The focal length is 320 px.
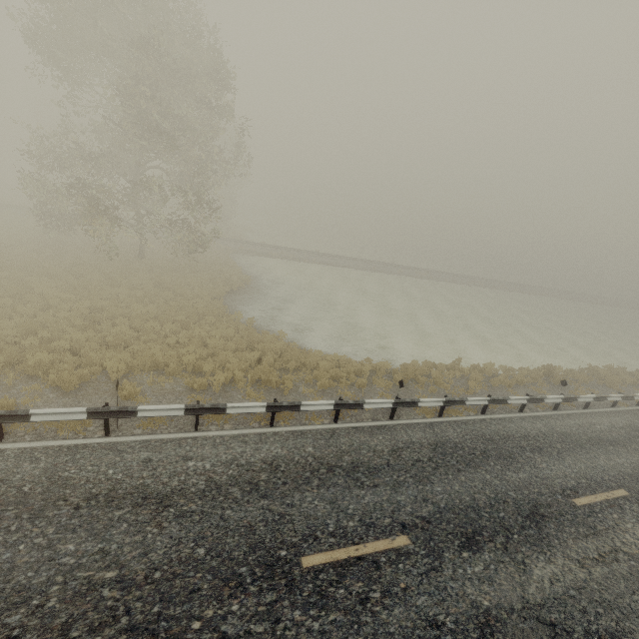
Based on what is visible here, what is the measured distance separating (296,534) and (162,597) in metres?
2.29

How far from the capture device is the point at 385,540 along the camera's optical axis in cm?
625

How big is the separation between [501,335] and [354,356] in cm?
1619

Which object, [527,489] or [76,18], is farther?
[76,18]

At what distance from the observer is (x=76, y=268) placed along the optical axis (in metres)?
17.8

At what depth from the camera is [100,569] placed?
16.1ft

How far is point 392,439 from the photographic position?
9.35 metres

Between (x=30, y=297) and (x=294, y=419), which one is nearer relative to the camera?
(x=294, y=419)

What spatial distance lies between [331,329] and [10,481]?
14695 millimetres

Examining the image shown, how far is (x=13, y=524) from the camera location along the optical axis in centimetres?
530

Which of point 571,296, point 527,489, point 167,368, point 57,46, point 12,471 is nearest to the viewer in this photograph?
point 12,471

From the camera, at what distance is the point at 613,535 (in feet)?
24.5

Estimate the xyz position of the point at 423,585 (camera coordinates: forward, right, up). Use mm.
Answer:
(5605, 1831, -4668)

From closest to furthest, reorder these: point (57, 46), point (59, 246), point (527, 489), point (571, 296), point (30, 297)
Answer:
point (527, 489), point (30, 297), point (57, 46), point (59, 246), point (571, 296)

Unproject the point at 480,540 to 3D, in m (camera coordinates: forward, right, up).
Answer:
(6.66, 3.36, -4.61)

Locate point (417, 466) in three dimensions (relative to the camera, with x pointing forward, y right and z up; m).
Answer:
(8.41, 2.59, -3.88)

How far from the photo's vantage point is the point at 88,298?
14.5 m

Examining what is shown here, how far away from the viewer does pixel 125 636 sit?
4266 millimetres

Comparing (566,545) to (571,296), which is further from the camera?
(571,296)
